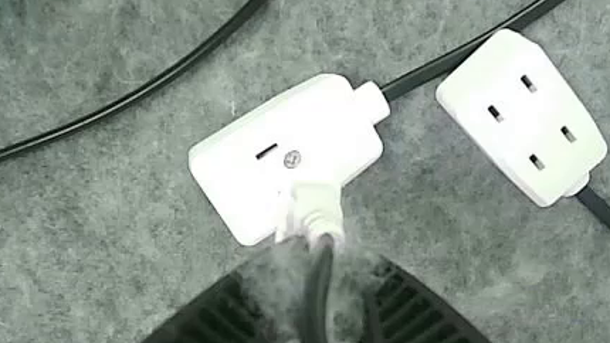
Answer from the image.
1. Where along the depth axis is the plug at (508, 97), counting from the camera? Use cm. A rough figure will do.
Around 18cm
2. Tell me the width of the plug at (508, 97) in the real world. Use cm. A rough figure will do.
Around 3cm
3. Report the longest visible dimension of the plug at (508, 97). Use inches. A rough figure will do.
Around 2in
